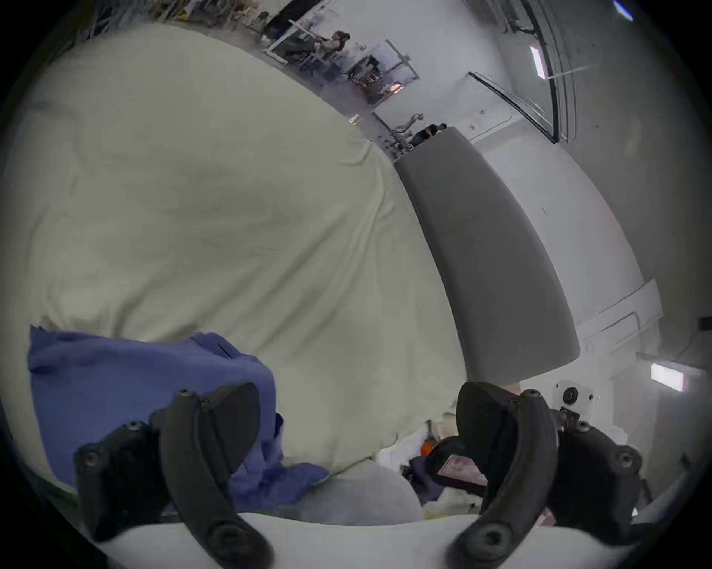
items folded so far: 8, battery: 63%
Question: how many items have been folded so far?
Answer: 8 items have been folded so far.

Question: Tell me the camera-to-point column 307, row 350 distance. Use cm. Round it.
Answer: Around 29 cm

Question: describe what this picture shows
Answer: A wide-angle view from between dark gripper fingers shows a bed-like surface with a pale cover, a blue cloth and a grey panel at its end, with a cluttered room behind.

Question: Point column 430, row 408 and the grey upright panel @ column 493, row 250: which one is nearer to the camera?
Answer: Point column 430, row 408

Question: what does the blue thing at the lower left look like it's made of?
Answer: It looks like it's made of soft fabric.

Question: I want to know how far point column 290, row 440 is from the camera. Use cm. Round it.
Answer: Around 22 cm

